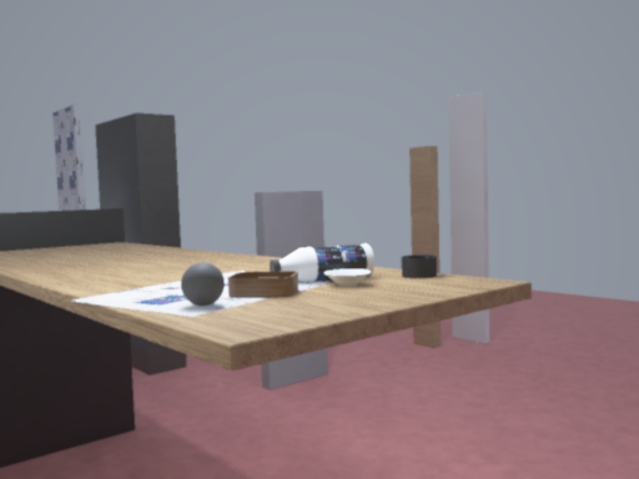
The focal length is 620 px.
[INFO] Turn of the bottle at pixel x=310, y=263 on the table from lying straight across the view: 22 degrees
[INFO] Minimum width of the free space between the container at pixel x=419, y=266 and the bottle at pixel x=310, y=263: 55 mm
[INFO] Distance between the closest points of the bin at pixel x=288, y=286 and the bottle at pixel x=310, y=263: 37 mm
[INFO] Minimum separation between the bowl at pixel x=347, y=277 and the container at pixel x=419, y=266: 92 mm
